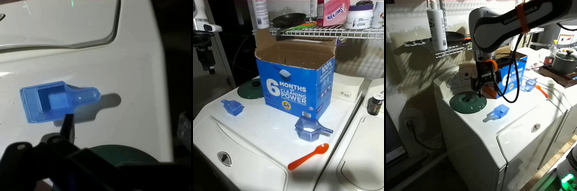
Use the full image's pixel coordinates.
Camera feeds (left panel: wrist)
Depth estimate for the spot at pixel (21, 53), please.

The camera is 34.8 cm from the spot at pixel (21, 53).

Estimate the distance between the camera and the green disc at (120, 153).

Maybe 36.3 cm.

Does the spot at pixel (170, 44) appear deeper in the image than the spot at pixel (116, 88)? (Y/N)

Y

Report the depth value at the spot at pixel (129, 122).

Close to 35.8 cm.

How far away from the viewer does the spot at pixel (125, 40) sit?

33.6 cm, roughly.

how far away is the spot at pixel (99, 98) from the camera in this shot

That's 35.3 cm.

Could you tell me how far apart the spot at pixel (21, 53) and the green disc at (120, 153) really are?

Roughly 25.6 cm.

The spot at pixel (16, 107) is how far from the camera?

I'd estimate 36.7 cm.

